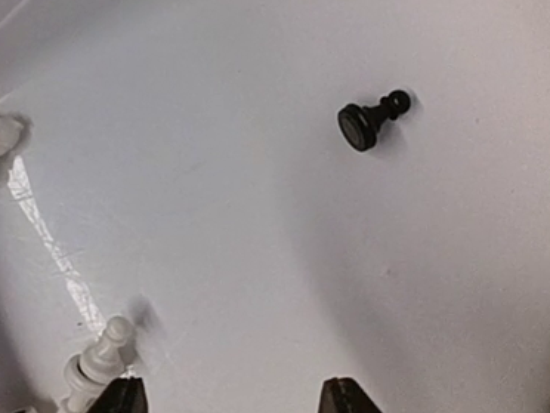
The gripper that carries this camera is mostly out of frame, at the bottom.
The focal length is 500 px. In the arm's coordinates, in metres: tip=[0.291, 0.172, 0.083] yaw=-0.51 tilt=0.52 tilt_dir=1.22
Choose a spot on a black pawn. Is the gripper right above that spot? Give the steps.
Black pawn: pixel (360, 122)
Spot straight below the gripper: (252, 319)
Error right in the picture ≈ 0.036 m
Error up in the picture ≈ 0.063 m
Picture right, in the arm's axes = (cos(yaw), sin(yaw)) = (cos(-0.51), sin(-0.51)) = (0.873, -0.488)
Picture up, in the arm's axes = (-sin(yaw), cos(yaw)) = (0.488, 0.873)
Move = error right × picture right + error up × picture up = 0.036 × (0.873, -0.488) + 0.063 × (0.488, 0.873) = (0.062, 0.037) m
New position = tip + move = (0.291, 0.172) + (0.062, 0.037) = (0.353, 0.209) m
Length of the move = √(0.062² + 0.037²) = 0.072 m
Lined up (within 0.02 m)? 0.072 ≥ 0.02, so no
